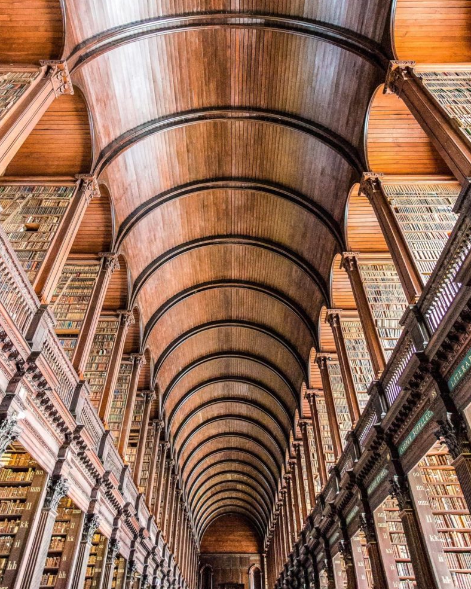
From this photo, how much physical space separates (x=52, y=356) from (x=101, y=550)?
5878mm

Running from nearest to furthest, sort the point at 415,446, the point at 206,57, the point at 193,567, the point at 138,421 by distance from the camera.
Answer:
the point at 415,446
the point at 206,57
the point at 138,421
the point at 193,567

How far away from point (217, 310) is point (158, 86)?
10701mm

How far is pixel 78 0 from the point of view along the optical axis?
833 centimetres

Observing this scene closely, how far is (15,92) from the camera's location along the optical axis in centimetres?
699

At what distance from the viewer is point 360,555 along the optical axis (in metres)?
10.4

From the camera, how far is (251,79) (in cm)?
1146

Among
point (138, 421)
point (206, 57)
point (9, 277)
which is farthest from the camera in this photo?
point (138, 421)

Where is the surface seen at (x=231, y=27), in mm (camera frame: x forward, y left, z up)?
(10007, 104, 6188)

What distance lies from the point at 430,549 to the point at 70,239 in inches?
315

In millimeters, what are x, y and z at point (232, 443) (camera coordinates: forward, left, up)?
(30453, 231, -10400)

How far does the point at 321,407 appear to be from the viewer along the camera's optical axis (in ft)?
55.4

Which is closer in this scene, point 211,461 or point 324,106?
point 324,106

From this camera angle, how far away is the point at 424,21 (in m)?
8.29

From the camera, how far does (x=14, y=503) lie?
7.47 m

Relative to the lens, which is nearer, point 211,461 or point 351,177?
point 351,177

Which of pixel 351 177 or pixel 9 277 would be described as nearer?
pixel 9 277

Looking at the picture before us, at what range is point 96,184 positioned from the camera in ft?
32.1

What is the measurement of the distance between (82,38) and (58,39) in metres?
0.68

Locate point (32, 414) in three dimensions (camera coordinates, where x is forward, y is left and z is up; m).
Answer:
(6.83, 3.19, -1.89)

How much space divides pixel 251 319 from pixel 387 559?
12.7 m

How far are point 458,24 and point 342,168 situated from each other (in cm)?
400

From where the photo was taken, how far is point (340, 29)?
933 cm
